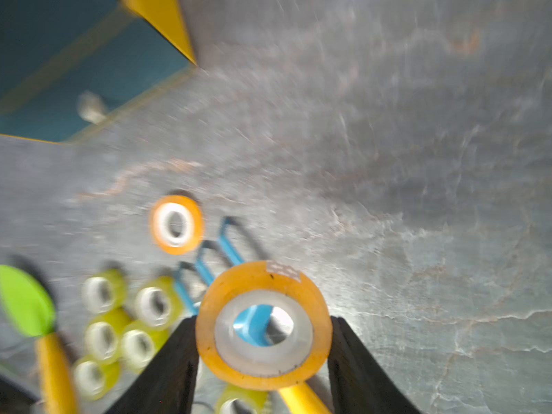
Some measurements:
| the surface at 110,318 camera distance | 24 cm |
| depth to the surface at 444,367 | 18 cm |
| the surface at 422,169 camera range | 18 cm |
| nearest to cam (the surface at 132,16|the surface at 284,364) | The surface at 284,364 |
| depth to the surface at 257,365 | 9 cm |
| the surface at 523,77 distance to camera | 16 cm |
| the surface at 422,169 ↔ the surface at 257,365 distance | 16 cm |
